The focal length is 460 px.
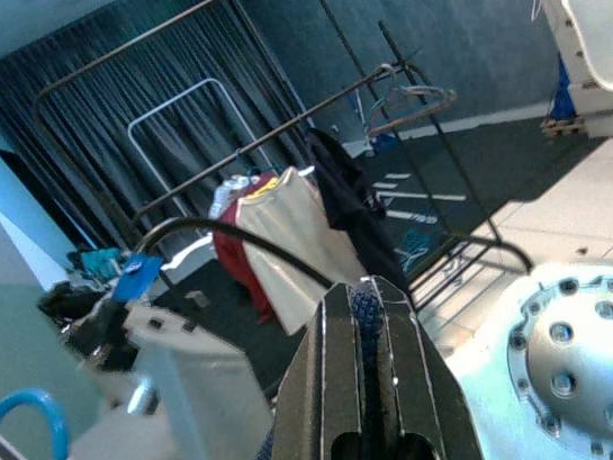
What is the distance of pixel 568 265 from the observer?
0.502 feet

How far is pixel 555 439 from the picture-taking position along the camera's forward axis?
0.134 meters

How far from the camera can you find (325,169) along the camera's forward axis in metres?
1.146

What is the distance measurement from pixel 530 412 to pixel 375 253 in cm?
102.7

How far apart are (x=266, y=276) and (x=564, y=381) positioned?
1.122 m

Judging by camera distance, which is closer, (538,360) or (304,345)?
(304,345)

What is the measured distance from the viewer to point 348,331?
8.1 centimetres

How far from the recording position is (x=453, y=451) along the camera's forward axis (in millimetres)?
62

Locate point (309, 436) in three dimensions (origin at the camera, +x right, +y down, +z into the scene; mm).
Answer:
(0, 29, 64)

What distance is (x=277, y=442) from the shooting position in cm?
6.8

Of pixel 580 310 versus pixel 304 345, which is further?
pixel 580 310

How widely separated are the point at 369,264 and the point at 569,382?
1.041m

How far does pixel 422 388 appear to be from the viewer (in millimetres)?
70

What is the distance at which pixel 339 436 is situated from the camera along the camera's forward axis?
62 mm

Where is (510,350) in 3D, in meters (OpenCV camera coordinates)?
(0.069, 0.041, 0.150)

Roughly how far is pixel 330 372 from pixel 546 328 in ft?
0.341

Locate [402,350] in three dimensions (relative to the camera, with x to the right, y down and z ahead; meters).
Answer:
(0.016, 0.021, 0.077)

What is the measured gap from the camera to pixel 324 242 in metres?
1.187

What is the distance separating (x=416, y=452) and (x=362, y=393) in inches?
0.44

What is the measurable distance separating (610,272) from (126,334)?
0.970 feet

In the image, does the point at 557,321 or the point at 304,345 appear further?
the point at 557,321
